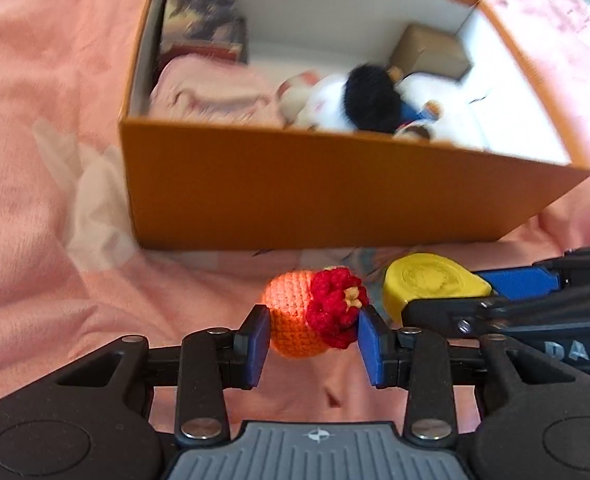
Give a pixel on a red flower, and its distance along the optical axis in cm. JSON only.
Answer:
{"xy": [310, 317], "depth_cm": 15.0}

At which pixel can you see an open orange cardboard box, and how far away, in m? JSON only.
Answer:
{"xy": [317, 184], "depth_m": 0.189}

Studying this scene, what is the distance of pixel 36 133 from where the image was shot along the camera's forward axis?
0.567ft

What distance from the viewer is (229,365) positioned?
0.336ft

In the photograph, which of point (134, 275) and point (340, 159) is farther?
point (134, 275)

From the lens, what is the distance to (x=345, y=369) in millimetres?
232

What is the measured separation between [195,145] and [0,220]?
8.9 centimetres

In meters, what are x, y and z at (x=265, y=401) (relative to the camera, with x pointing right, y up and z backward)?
(-0.018, -0.091, -0.207)

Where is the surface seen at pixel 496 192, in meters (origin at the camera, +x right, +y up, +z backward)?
(0.129, 0.030, -0.227)

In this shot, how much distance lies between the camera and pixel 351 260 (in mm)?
266

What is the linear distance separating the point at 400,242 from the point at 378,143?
0.421 ft

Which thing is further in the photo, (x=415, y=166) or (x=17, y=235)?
(x=415, y=166)

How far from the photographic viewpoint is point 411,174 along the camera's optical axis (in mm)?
194

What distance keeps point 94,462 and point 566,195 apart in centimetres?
37.6

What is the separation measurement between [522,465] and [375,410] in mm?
186

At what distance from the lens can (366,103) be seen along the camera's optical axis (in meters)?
0.197

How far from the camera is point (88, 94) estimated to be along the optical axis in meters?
0.252

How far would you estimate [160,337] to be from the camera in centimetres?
18.1

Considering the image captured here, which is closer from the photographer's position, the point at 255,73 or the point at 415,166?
the point at 415,166

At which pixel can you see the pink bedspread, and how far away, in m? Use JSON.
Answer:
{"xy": [2, 134], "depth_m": 0.139}
